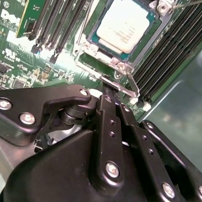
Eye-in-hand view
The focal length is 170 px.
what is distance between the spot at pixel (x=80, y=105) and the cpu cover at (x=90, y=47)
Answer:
Approximately 9.2 cm
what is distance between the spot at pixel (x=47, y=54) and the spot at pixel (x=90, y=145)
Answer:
Approximately 12.4 cm
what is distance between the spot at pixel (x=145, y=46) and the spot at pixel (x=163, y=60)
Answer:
Approximately 3.0 cm
